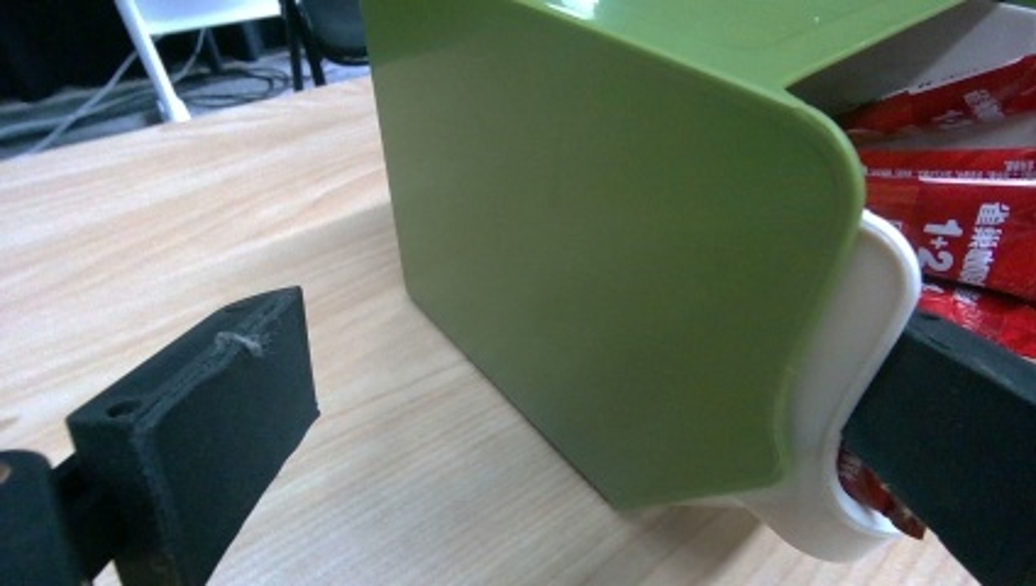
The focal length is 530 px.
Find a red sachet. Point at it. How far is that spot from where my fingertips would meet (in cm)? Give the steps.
Where the fingertips would meet: at (565, 302), depth ≈ 11.2 cm
Red sachet: at (961, 101), depth ≈ 15.4 cm
Ahead = object depth − fingertip depth = 15.4 − 11.2 = 4.2 cm
Right of the fingertips ≈ 12.0 cm
Down from the fingertips ≈ -5.8 cm
Straight-line distance = √(ahead² + right² + down²) = √(4.2² + 12.0² + (-5.8)²) = 14.0 cm
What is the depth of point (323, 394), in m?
0.19
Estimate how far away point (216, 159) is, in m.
0.29
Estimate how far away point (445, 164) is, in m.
0.15
